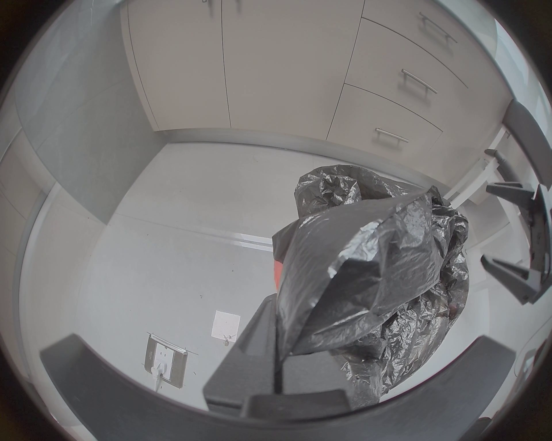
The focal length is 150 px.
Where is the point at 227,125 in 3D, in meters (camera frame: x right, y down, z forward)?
(-0.192, -0.379, 0.507)

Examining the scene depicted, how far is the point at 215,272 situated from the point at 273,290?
0.518 feet

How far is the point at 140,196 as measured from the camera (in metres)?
0.460

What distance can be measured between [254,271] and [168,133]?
78.6 cm

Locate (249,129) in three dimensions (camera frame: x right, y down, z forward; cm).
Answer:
(-10.4, -35.8, 51.8)

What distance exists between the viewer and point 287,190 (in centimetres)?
51.5

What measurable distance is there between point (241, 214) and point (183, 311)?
314mm

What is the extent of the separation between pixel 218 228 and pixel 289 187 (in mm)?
281

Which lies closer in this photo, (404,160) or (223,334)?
(223,334)

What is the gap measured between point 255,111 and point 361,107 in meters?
0.369

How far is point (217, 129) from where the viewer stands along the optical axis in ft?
1.865

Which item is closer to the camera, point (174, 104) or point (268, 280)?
point (268, 280)

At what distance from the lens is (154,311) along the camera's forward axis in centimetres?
28.5

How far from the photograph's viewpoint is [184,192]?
18.89 inches

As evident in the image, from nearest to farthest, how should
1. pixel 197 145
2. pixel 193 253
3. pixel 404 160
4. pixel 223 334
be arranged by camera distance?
pixel 223 334 < pixel 193 253 < pixel 404 160 < pixel 197 145

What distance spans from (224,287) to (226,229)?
0.166m

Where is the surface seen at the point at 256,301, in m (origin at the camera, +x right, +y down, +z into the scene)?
(-0.049, 0.197, 0.335)

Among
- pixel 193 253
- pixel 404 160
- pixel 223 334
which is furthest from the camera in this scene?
pixel 404 160

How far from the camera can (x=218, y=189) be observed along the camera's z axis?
49.5 cm

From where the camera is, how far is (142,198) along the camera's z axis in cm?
45.4

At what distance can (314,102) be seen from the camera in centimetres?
39.8

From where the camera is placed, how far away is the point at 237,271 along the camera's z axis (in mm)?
367

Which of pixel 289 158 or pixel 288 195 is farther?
pixel 289 158
